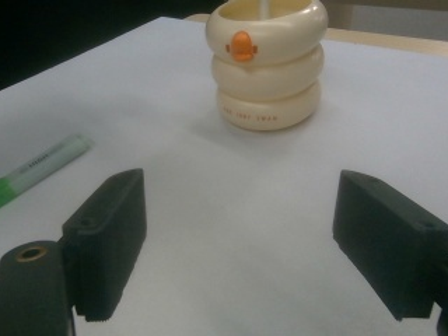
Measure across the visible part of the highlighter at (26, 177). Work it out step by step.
Actual size ≈ 2.2 cm
Edge pixels: (19, 166), (31, 185)
Apparent size = √((31 - 19)² + (185 - 166)²) = 22 px
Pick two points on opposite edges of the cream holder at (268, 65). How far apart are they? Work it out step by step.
Actual size ≈ 9.5 cm
Edge pixels: (212, 65), (322, 65)
Apparent size = 322 - 212 = 110 px
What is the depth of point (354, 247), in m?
0.092
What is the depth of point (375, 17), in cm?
186.1
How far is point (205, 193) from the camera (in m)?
0.243
